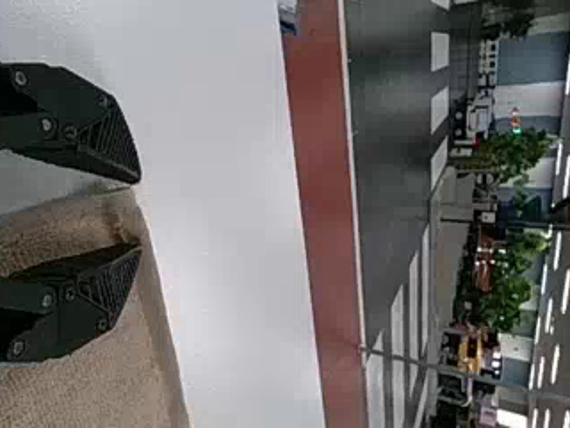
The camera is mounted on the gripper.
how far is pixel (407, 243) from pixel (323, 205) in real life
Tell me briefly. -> Roughly 2.69 m in a straight line.
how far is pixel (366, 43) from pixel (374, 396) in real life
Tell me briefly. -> Roughly 3.39 m in a straight line.
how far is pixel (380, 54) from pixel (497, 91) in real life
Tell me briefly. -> Roughly 12.00 m in a straight line.
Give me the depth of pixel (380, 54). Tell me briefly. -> Maybe 3.49 m.
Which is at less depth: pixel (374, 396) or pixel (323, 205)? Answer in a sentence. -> Pixel (323, 205) is closer to the camera.
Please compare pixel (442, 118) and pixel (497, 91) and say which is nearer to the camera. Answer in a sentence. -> That's pixel (442, 118).
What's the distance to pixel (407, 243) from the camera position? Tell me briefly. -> Estimated at 4.89 m.
